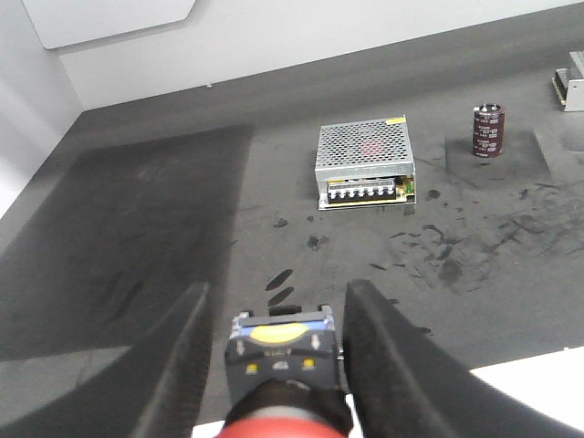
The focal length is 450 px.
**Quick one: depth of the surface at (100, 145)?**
That's 747 millimeters.

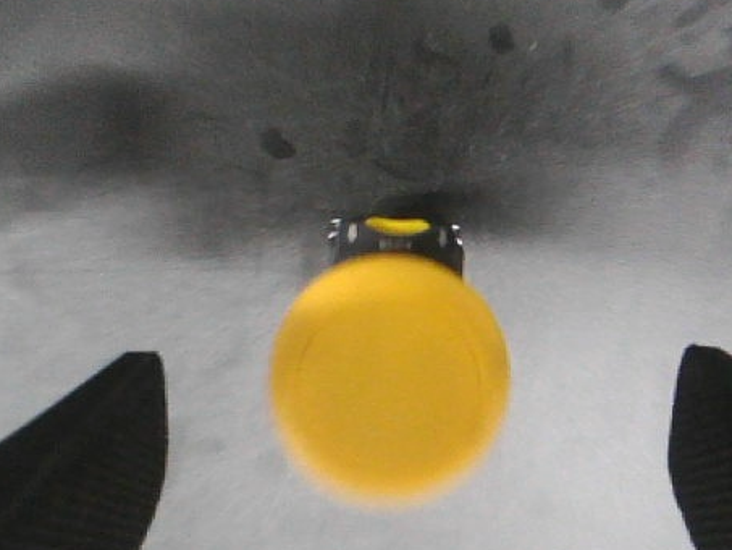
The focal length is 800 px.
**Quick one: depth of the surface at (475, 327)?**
That's 125 millimeters.

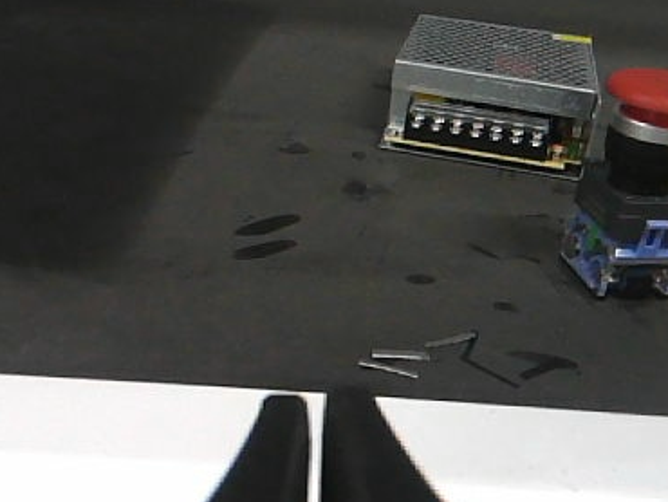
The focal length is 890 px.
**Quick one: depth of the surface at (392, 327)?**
That's 299 millimeters.

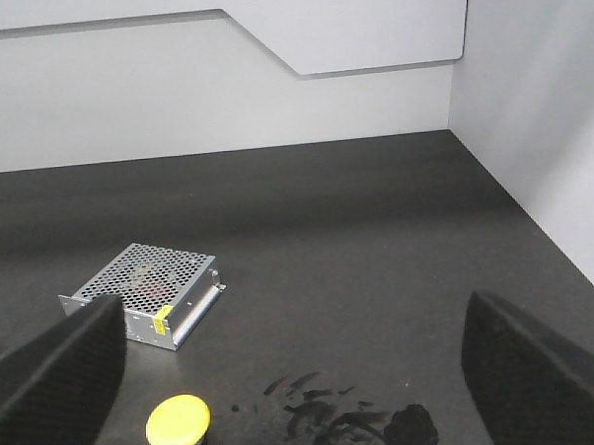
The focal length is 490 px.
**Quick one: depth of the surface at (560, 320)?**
That's 449 millimeters.

